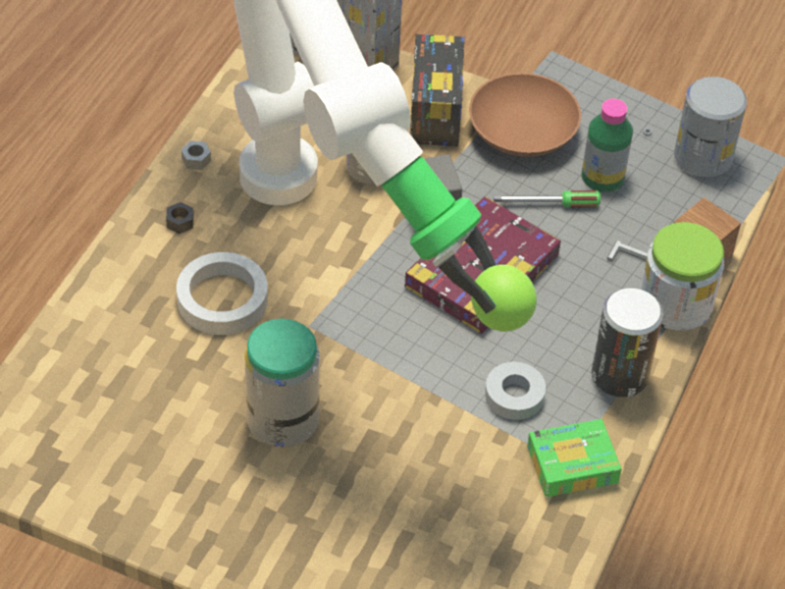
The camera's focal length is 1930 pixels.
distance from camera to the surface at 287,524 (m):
2.06
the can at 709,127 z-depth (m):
2.33
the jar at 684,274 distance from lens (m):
2.17
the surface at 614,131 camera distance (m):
2.31
